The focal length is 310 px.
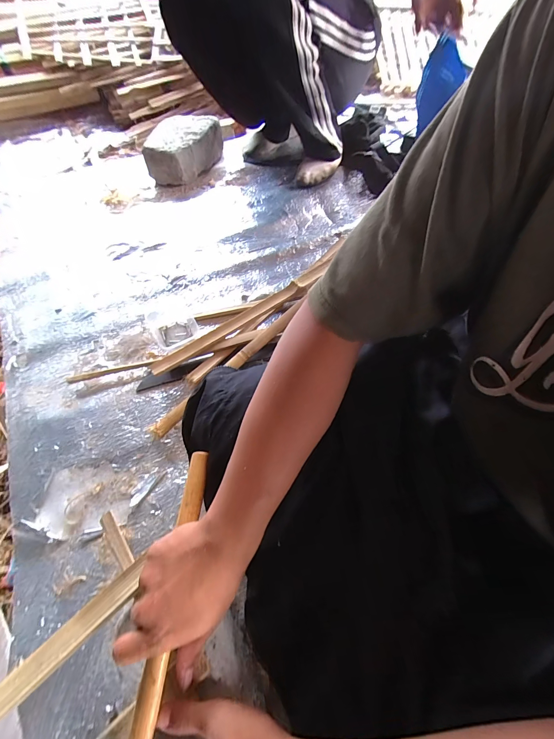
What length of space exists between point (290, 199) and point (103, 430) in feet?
2.347

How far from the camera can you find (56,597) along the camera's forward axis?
41.3 centimetres

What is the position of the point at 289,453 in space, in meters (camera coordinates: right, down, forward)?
(0.012, 0.080, 0.294)

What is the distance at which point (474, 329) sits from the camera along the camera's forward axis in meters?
0.259

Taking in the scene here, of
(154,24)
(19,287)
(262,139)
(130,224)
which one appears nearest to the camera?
(19,287)

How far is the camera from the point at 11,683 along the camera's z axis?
0.995ft

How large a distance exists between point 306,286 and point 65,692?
2.297 ft

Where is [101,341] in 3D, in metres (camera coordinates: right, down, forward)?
(-0.356, -0.056, 0.621)

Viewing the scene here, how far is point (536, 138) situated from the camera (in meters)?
0.168

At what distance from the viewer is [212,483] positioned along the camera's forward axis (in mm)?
341

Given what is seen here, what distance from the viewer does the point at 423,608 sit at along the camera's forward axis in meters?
0.286

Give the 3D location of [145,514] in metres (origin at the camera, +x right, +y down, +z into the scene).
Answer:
(-0.198, 0.219, 0.461)

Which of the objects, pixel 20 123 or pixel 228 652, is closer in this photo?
pixel 228 652

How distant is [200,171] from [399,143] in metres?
0.549

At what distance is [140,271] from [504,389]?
712 mm

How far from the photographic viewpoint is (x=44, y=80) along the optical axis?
1029 millimetres

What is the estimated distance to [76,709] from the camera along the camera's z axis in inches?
14.05

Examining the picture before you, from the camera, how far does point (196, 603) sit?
265 mm

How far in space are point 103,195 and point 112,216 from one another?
8.3cm

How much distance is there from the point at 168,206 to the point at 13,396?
0.580m

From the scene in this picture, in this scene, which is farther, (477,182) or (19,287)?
(19,287)

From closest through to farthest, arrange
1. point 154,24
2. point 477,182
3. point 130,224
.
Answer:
point 477,182 < point 130,224 < point 154,24

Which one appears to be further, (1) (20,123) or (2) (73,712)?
(1) (20,123)
